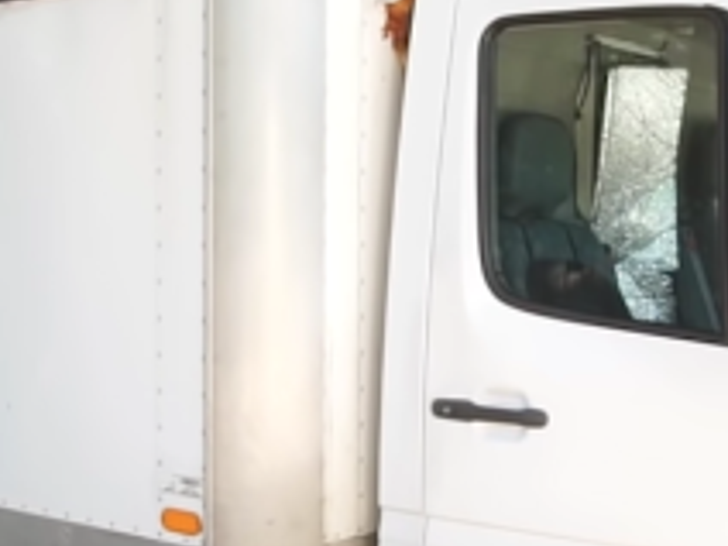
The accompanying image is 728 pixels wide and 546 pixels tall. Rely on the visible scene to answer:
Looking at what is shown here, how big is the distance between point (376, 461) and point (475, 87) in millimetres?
841

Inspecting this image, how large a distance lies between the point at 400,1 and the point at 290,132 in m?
0.38

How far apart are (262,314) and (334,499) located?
43 centimetres

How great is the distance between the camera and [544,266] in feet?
11.2

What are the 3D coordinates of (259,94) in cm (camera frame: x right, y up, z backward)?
(-22, 38, -356)

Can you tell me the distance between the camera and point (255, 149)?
140 inches

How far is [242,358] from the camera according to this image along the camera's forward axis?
355 cm

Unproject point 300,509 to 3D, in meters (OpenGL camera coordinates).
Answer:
(-0.14, -0.51, -3.55)

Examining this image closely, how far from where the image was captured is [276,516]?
354cm

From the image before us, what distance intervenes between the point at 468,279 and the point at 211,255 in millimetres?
573

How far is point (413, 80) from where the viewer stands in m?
3.57

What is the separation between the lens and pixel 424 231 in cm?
352

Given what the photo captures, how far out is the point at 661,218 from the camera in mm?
3269

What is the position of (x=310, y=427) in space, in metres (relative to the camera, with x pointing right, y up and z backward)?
(-0.11, -0.33, -3.56)

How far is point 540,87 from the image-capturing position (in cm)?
346

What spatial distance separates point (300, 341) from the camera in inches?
140
